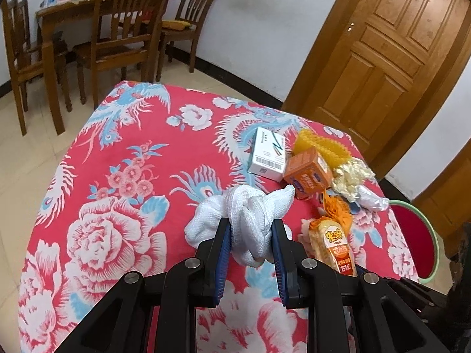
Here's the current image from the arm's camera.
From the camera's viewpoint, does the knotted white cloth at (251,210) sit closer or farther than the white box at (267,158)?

closer

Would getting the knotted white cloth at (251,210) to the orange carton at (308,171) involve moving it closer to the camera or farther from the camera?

farther

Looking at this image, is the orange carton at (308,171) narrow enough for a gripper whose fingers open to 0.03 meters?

no

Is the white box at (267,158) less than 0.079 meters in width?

yes

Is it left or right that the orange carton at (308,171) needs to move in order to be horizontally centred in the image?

left

